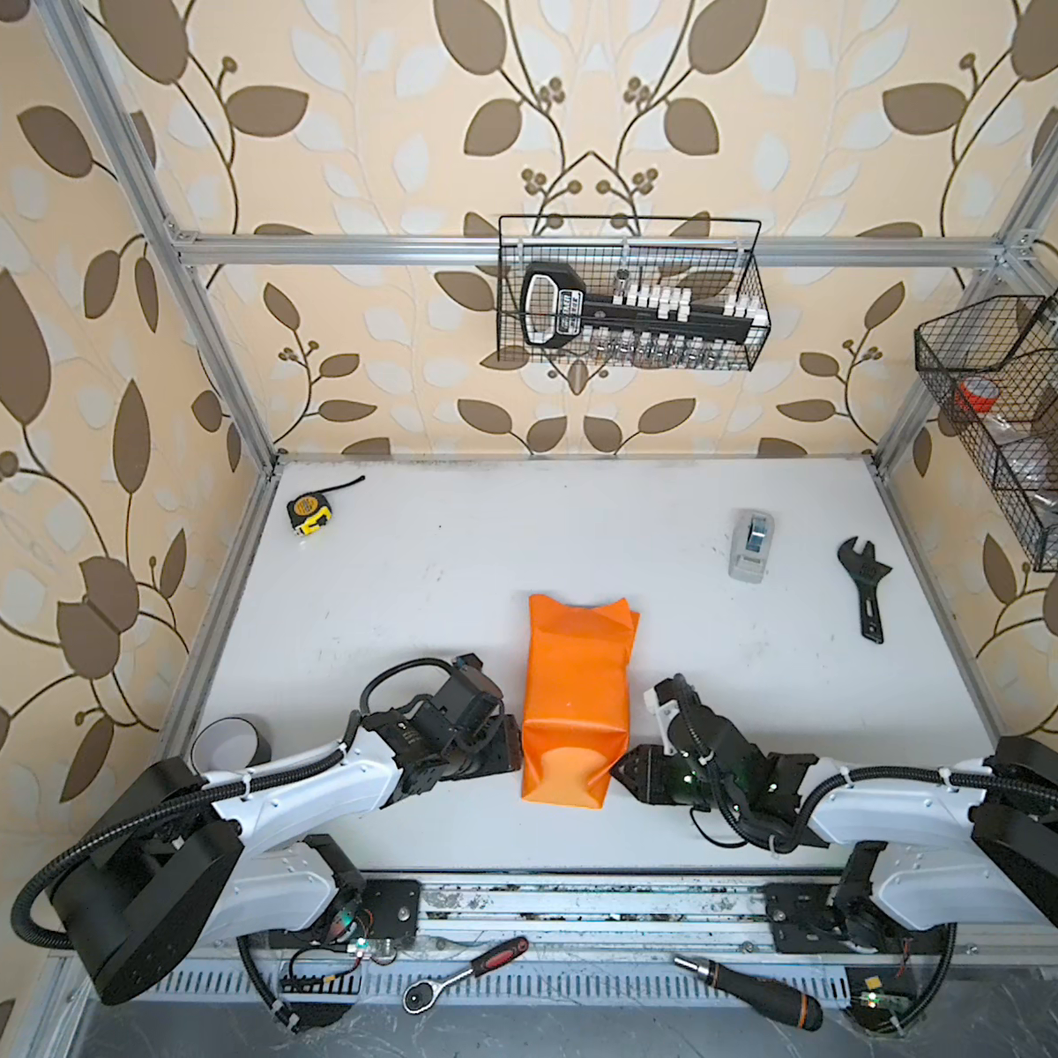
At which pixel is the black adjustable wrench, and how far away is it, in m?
(864, 565), 1.058 m
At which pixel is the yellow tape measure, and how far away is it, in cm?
(307, 512), 110.2 cm
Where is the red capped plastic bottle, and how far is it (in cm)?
(979, 394), 89.1 cm
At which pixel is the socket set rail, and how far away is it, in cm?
(557, 312), 86.2 cm
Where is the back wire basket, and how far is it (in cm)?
(573, 292), 83.2 cm
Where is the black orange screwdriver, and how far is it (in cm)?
(786, 1005), 68.1 cm
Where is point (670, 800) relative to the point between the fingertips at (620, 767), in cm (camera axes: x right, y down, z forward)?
4.8, 0.5, -9.1
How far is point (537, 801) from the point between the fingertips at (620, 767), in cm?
11.8
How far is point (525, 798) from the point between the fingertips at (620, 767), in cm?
13.1
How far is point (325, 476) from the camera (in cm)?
121.6
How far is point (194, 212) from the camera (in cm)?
91.7
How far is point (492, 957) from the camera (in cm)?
71.7
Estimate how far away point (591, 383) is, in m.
1.14
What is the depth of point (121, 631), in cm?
86.0
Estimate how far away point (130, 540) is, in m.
0.87
